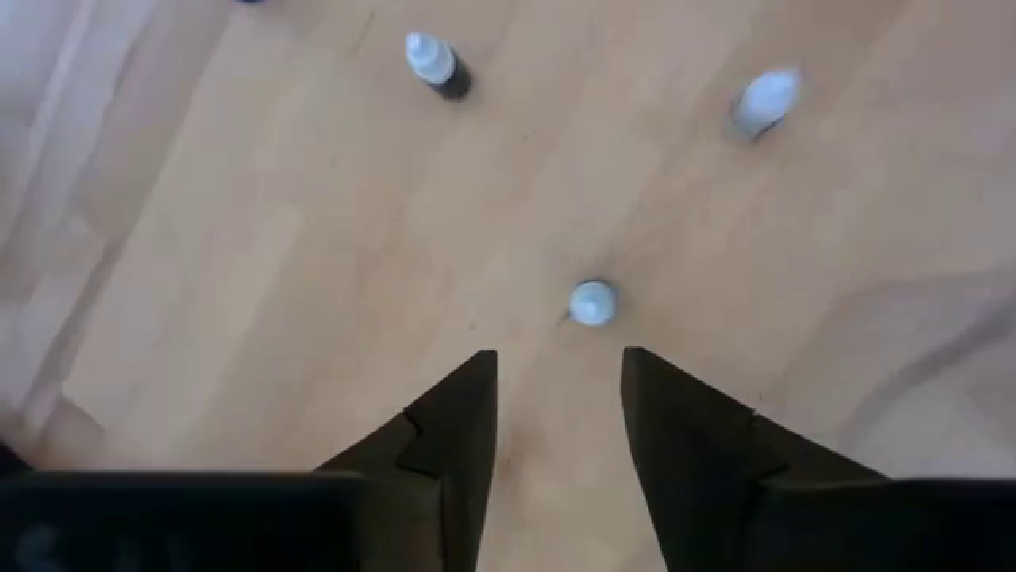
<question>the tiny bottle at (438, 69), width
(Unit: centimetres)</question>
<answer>1.9 centimetres</answer>
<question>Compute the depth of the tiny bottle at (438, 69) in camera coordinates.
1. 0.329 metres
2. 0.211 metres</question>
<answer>2. 0.211 metres</answer>
